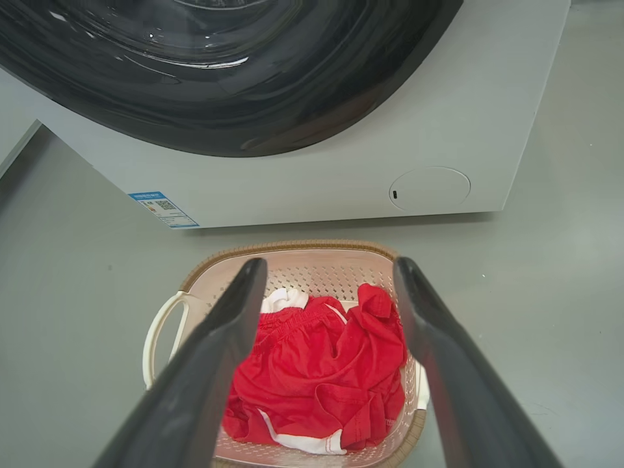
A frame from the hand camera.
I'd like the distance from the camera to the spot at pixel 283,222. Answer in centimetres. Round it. 57cm.
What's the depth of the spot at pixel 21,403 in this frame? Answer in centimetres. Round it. 59cm.
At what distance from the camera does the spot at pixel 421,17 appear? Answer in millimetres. 251mm.
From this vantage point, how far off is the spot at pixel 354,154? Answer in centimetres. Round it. 41cm.
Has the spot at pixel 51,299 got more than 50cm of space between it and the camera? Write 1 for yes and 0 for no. 1
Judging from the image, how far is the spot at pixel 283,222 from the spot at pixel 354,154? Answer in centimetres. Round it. 21cm.
